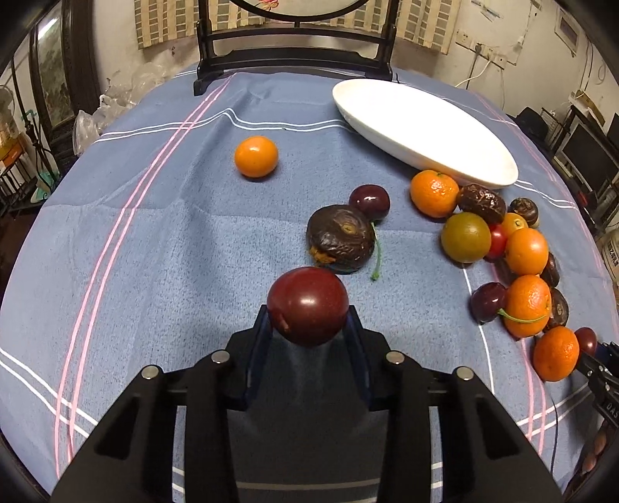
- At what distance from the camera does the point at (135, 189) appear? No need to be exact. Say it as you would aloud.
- Seventeen centimetres
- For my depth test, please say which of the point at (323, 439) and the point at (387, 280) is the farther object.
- The point at (387, 280)
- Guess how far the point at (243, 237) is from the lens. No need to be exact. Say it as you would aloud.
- Fifteen centimetres
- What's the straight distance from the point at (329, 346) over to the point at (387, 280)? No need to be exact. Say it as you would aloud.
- Six centimetres
